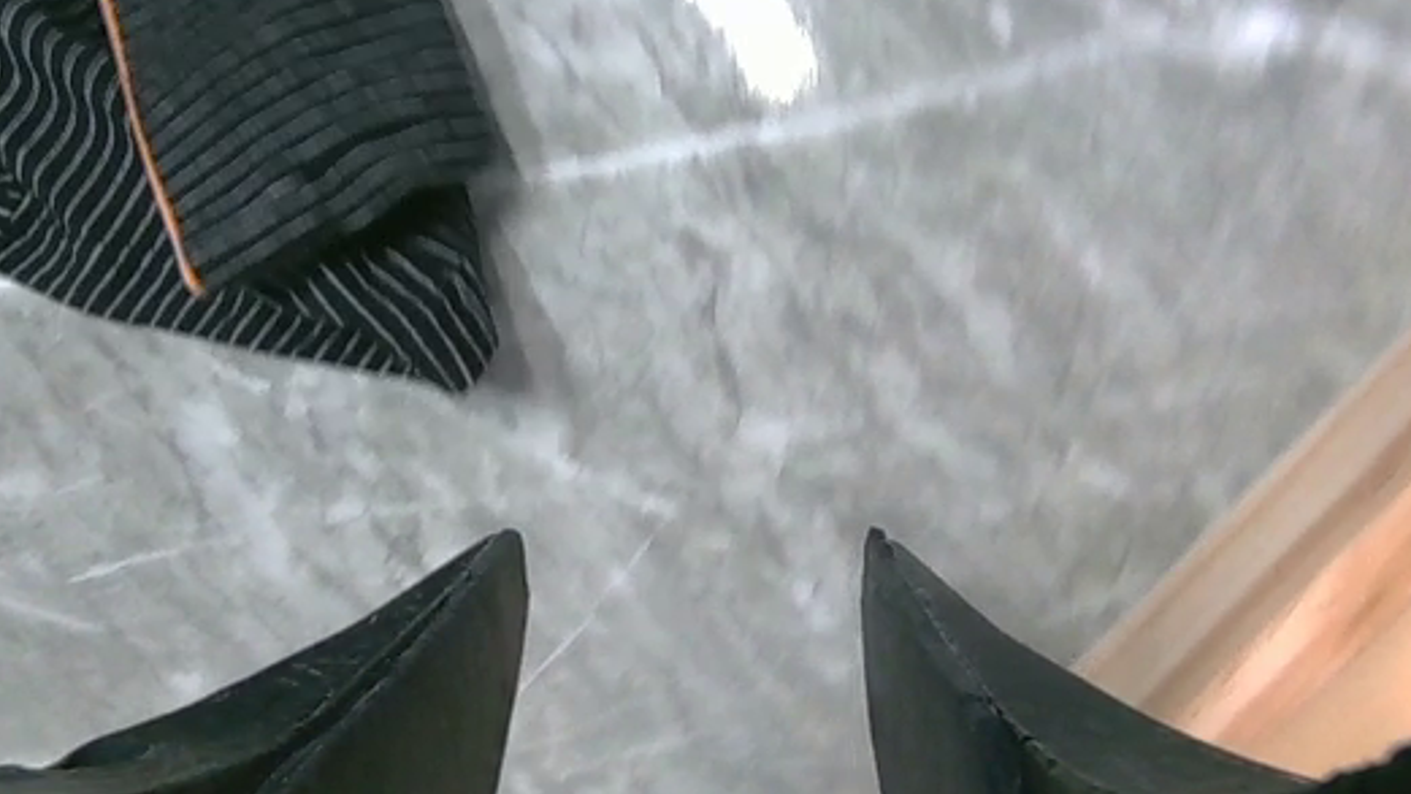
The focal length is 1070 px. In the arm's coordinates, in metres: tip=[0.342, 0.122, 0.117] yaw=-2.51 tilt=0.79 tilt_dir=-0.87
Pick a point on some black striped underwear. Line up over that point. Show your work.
Black striped underwear: pixel (153, 69)
Where the gripper would land: (741, 470)
Error right in the image ≈ -0.136 m
Error up in the image ≈ 0.095 m
Image right, in the arm's axes = (cos(yaw), sin(yaw)) = (cos(-2.51), sin(-2.51)) = (-0.807, -0.590)
Image up, in the arm's axes = (-sin(yaw), cos(yaw)) = (0.590, -0.807)
Move = error right × image right + error up × image up = -0.136 × (-0.807, -0.590) + 0.095 × (0.590, -0.807) = (0.166, 0.004) m
New position = tip + move = (0.342, 0.122) + (0.166, 0.004) = (0.508, 0.126) m
Distance to move = √(0.166² + 0.004²) = 0.166 m
Lined up to begin with (within 0.02 m)? 0.166 ≥ 0.02, so no
